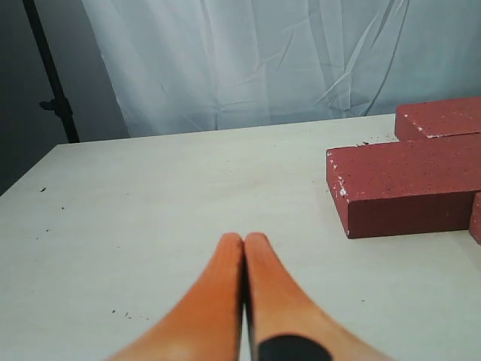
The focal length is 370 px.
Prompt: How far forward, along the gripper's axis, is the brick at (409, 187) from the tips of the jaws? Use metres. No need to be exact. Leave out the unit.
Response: 0.25

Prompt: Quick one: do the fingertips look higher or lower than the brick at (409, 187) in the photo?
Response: lower

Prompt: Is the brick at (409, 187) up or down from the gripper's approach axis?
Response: down

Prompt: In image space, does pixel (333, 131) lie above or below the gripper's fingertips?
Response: above

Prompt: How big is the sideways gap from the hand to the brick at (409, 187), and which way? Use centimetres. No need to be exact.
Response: 17 right

